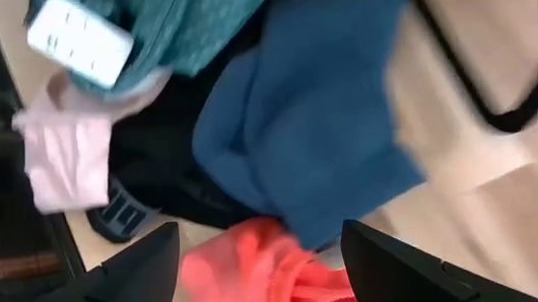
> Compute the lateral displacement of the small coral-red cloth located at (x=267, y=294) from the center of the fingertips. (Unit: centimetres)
1.0 cm to the right to line up with the small coral-red cloth located at (x=267, y=294).
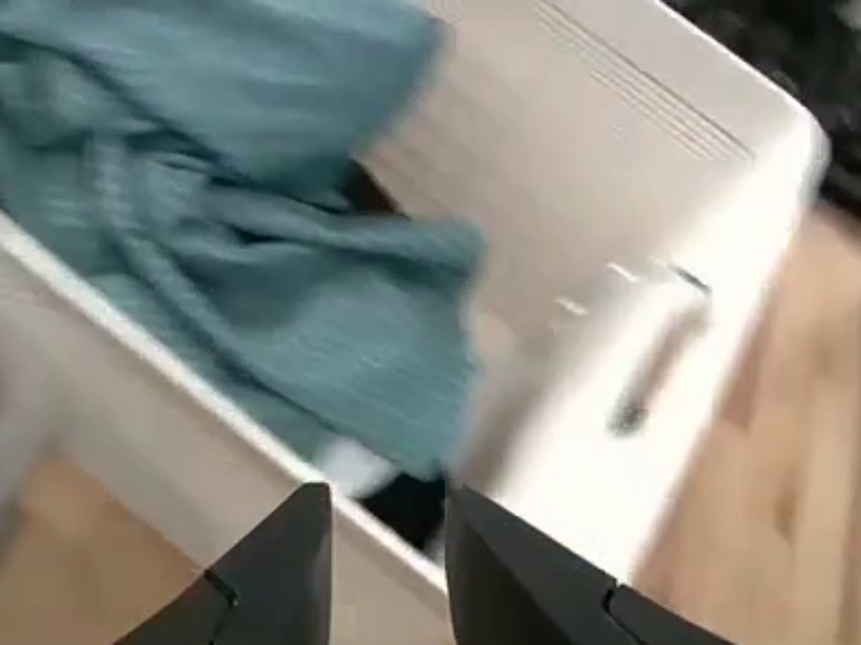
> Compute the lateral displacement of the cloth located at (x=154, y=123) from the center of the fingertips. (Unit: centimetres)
8.6 cm to the left to line up with the cloth located at (x=154, y=123).
